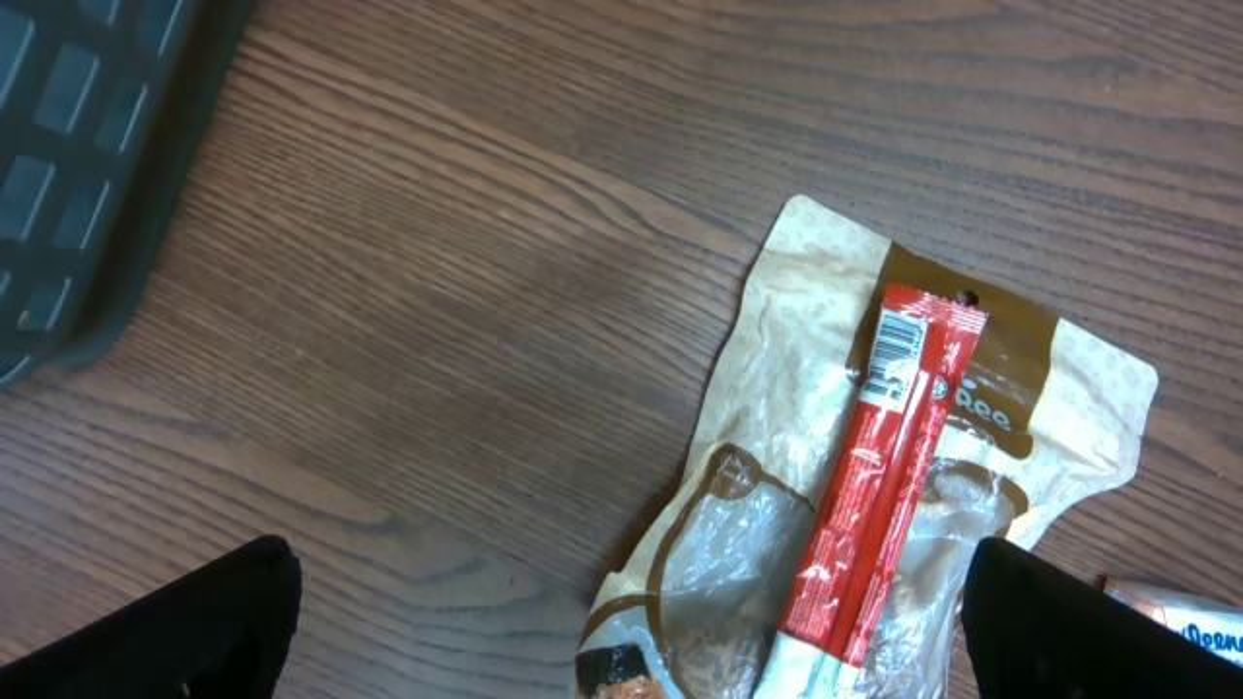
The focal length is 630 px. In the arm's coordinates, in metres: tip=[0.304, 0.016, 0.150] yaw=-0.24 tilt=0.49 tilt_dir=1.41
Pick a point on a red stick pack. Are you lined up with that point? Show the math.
Red stick pack: at (929, 329)
Where the gripper would land: (638, 449)
Error right in the image ≈ 0.099 m
Error up in the image ≈ 0.046 m
Image right, in the arm's axes = (cos(yaw), sin(yaw)) = (cos(-0.24), sin(-0.24)) = (0.971, -0.238)
Image up, in the arm's axes = (-sin(yaw), cos(yaw)) = (0.238, 0.971)
Move = error right × image right + error up × image up = 0.099 × (0.971, -0.238) + 0.046 × (0.238, 0.971) = (0.107, 0.021) m
Goal = tip + move = (0.304, 0.016) + (0.107, 0.021) = (0.411, 0.037) m
Length of the move = √(0.107² + 0.021²) = 0.109 m
Lined up (within 0.02 m)? 0.109 ≥ 0.02, so no
